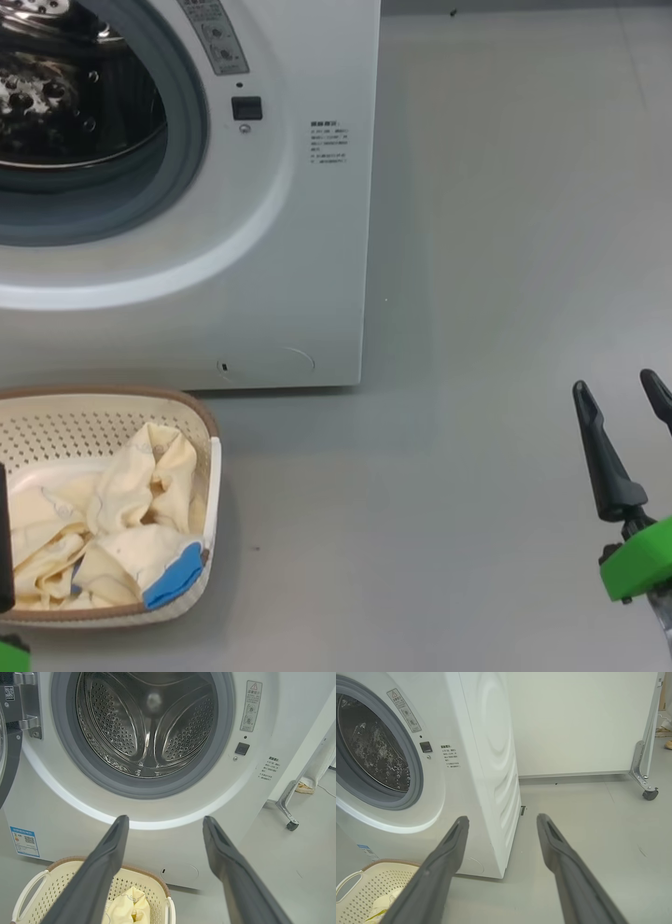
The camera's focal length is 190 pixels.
(1) At what distance from the camera does the spot at pixel (44, 851) appear in mm?
Solution: The depth is 526 mm.
(2) Depth of the spot at pixel (211, 717) from the viewer in mm?
Solution: I'd estimate 365 mm.
(3) Is it more than 900 mm from the camera to the spot at pixel (210, 765)? Yes or no?
Solution: No
(4) What's the range from the camera to the spot at pixel (333, 778) in mm?
Solution: About 2355 mm from the camera.
(5) Ranking the spot at pixel (242, 686) and the spot at pixel (47, 881) by distance from the camera, which comes out farther?
Solution: the spot at pixel (47, 881)
(6) Give the depth of the spot at pixel (297, 712) relative to the camera. Report lengths in mm.
Solution: Looks like 324 mm.
(7) distance from the spot at pixel (210, 765) to the spot at pixel (44, 851) in mm?
Solution: I'd say 496 mm.
